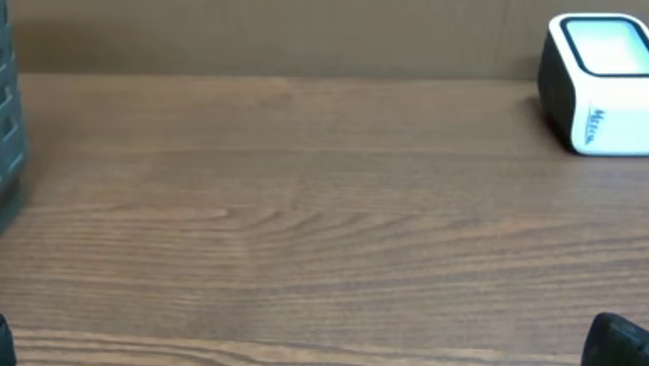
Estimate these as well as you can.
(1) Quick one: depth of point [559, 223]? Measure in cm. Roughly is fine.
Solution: 40 cm
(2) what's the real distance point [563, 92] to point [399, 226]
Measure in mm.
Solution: 211 mm
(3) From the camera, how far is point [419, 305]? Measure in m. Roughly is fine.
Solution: 0.33 m
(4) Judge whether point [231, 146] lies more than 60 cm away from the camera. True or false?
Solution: false
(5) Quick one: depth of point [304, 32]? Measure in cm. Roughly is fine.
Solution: 60 cm
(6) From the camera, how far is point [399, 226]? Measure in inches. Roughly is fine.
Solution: 15 in
